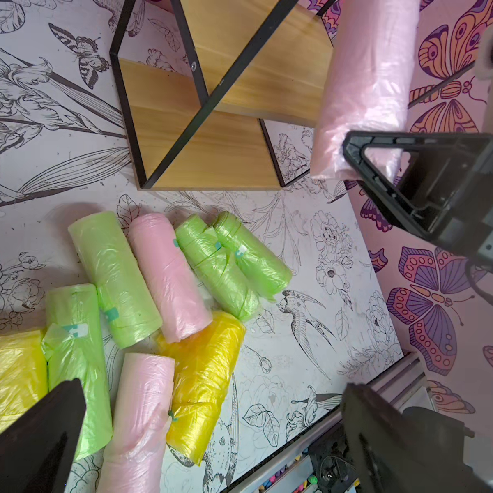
1. How far is it from the fingertips to the lime green roll at (x=73, y=350)?
About 19.0 centimeters from the lime green roll at (x=73, y=350).
2. Is the pink roll at (x=166, y=271) less than 10 centimeters from the gripper's fingertips? Return a boolean.
False
